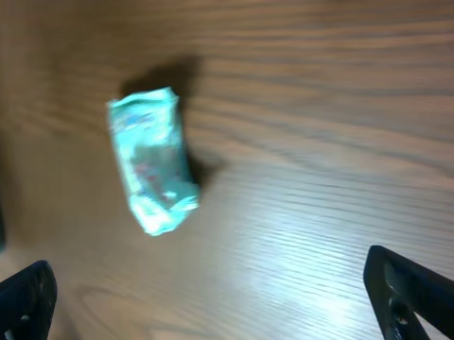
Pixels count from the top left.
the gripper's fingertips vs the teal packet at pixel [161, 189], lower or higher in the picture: lower
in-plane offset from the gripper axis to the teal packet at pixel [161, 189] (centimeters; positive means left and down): [3.1, 3.9]
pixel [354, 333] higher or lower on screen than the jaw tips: lower
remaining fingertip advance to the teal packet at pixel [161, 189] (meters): 0.133
